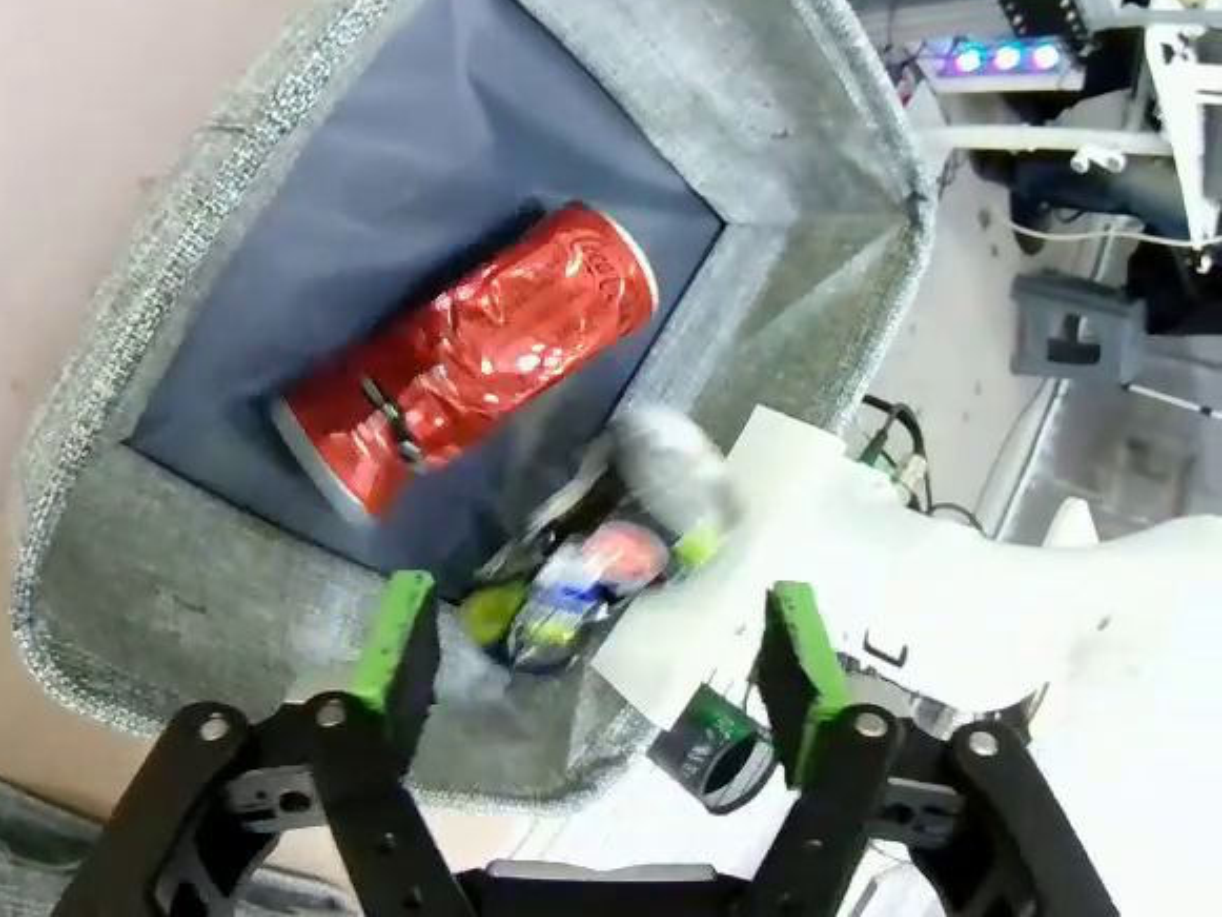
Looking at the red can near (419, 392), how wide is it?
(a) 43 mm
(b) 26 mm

a

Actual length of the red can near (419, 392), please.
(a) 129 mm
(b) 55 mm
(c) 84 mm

a

